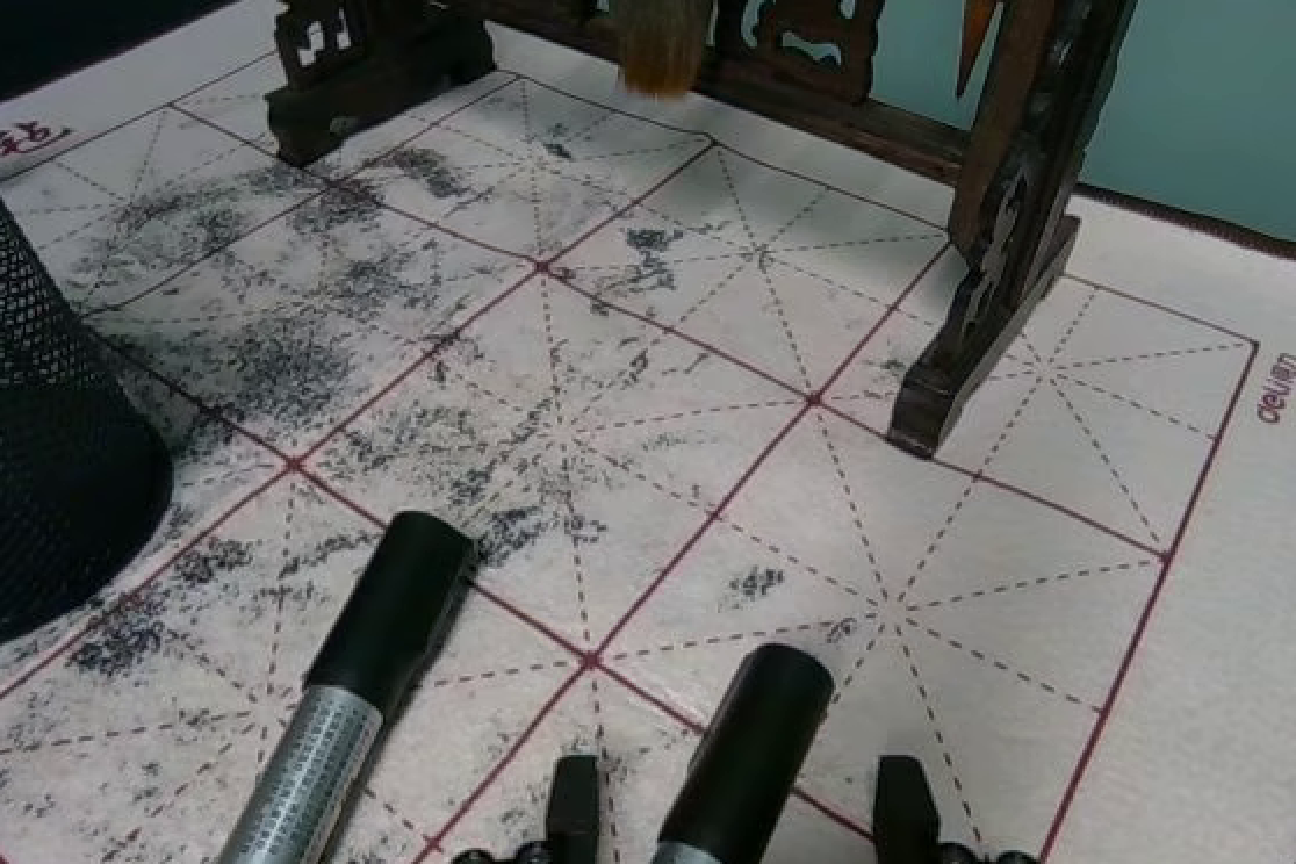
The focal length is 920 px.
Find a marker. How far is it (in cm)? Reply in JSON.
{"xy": [400, 612], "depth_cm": 19.5}
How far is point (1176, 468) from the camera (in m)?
0.24
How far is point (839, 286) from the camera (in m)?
0.29
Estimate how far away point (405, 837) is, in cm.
18.1
